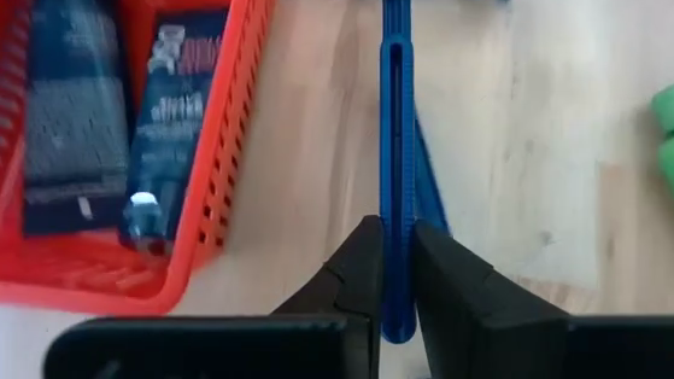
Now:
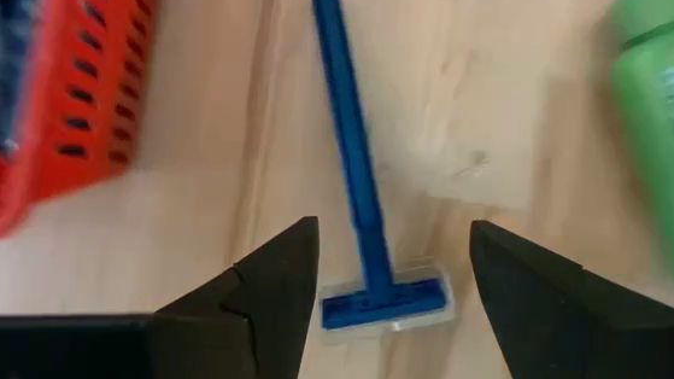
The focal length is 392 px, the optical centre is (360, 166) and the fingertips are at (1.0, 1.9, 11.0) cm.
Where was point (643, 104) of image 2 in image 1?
out of view
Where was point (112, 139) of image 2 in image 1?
[219, 225]
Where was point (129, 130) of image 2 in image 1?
[227, 218]
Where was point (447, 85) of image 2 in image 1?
[511, 174]
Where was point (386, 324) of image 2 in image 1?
out of view
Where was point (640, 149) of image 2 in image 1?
out of view
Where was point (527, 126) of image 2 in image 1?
[587, 207]
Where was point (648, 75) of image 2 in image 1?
out of view
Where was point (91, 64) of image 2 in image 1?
[217, 159]
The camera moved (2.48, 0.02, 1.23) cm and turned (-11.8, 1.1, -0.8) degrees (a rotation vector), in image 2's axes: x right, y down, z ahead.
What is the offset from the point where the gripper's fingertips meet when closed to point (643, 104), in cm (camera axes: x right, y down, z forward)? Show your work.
Match in image 1: out of view, so can't triangulate
Depth by eye ≈ 12.0 cm
Right of the camera = (x - centre x) × depth / focal length = (643 - 360) × 12.0 / 392 = 8.7 cm
Down from the camera = (y - centre y) × depth / focal length = (104 - 166) × 12.0 / 392 = -1.9 cm
From the fingertips = (right, down, depth) - fingertips = (8.7, -1.9, 12.0) - (1.0, 1.9, 11.0) = (7.7, -3.8, 1.0) cm
Is that point where the fingertips would close? no
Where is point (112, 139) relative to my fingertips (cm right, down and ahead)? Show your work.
Match in image 1: (219, 225)
Lens distortion: small
Corrected for the turn = (219, 225) rotated by (11.8, -1.1, 0.8) degrees = (212, 142)
Parallax in x = 212 - 112 = 100 px
Pixels from centre = 212 - 360 = -148 px
Depth = (focal length × move right - pixels from centre × move ahead) / parallax = (392 × 2.48 - (-148) × 1.23) / 100 = (972.16 - (-182.04)) / 100 = 1154.2 / 100 = 11.5 cm
Right of the camera = (x - centre x) × depth / focal length = (112 - 360) × 11.5 / 392 = -7.3 cm
Down from the camera = (y - centre y) × depth / focal length = (139 - 166) × 11.5 / 392 = -0.8 cm
From the fingertips = (right, down, depth) - fingertips = (-7.3, -0.8, 11.5) - (1.0, 1.9, 11.0) = (-8.3, -2.7, 0.5) cm
Is that point where the fingertips would close? no
